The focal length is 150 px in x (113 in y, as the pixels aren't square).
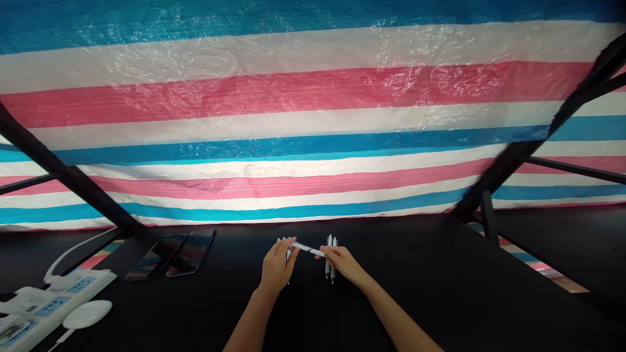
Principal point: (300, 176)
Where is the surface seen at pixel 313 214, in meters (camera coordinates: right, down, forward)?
(0.040, 0.157, 0.486)

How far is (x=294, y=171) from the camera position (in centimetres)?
36.4

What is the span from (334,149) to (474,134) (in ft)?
0.909

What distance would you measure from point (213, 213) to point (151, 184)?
18.2 cm

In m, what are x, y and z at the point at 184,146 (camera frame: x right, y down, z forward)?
(-0.243, -0.084, 0.324)

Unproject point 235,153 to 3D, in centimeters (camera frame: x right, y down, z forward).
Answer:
(-13.7, -6.4, 32.3)

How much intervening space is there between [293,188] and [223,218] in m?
0.271

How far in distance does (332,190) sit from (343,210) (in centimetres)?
12.6

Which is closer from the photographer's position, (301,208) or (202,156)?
(202,156)

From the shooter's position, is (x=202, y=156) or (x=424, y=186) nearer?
(x=202, y=156)

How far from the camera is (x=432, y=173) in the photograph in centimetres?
41.4

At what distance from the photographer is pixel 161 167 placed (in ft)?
1.266

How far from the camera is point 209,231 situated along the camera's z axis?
51.4 cm

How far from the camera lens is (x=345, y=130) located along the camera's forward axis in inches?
11.86

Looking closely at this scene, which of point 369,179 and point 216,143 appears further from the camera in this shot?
point 369,179

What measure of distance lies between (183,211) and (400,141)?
0.624 metres

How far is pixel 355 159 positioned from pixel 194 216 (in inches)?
20.28

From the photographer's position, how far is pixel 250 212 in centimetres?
46.1

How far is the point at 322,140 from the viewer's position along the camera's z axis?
311mm

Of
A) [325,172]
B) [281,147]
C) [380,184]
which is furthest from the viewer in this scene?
[380,184]

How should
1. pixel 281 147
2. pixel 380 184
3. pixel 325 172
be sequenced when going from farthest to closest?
pixel 380 184
pixel 325 172
pixel 281 147

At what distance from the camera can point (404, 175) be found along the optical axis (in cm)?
40.0

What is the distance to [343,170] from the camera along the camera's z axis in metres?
0.363
